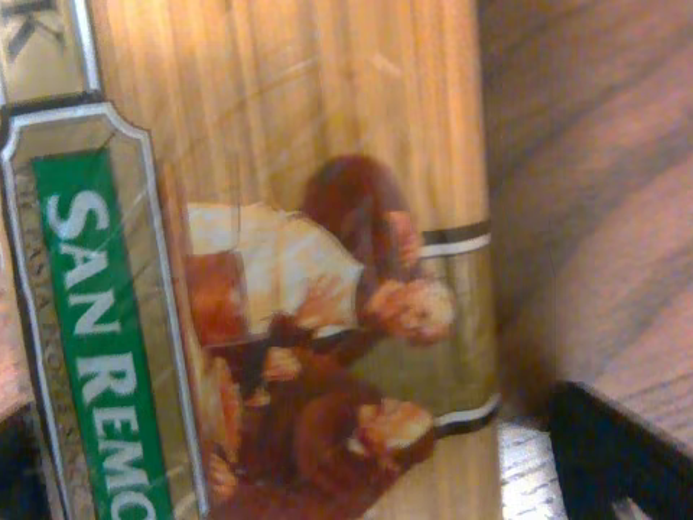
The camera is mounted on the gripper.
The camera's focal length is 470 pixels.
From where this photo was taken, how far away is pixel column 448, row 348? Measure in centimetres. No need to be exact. ~7 cm
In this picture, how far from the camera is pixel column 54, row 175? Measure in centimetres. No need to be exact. ~6 cm
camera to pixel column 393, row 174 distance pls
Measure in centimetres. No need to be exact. ~6 cm
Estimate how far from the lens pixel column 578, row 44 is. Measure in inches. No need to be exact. ~4 in
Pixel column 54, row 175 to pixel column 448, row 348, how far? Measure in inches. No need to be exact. ~2 in
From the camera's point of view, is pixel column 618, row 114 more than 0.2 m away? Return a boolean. false
